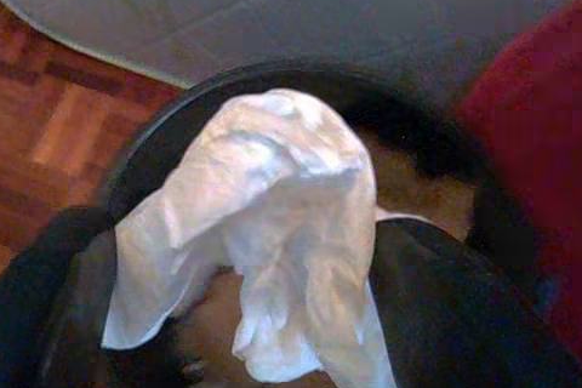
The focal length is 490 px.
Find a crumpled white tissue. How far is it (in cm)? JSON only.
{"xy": [260, 221], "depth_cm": 9.8}
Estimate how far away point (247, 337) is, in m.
0.114
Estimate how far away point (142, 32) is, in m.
0.569
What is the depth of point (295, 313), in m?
0.108
